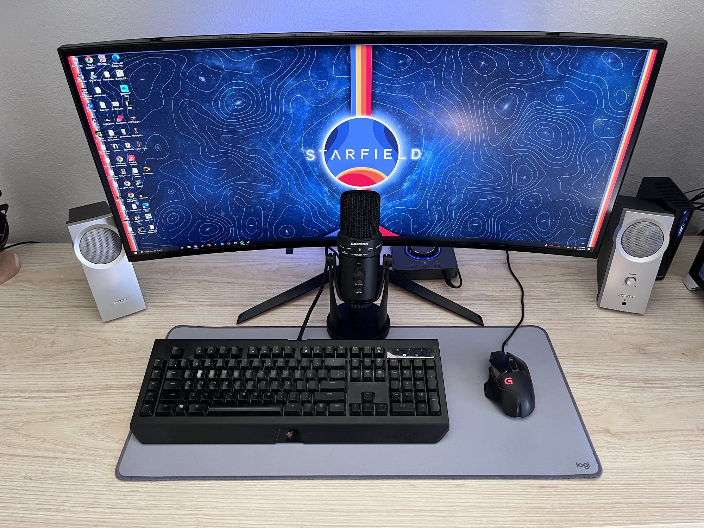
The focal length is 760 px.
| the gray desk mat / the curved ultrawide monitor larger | curved ultrawide monitor |
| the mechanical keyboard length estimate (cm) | 45.4 |
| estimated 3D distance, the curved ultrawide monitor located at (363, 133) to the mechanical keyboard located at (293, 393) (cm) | 42.9 |
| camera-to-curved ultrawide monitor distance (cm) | 123.1 |
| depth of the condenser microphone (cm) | 120.1 |
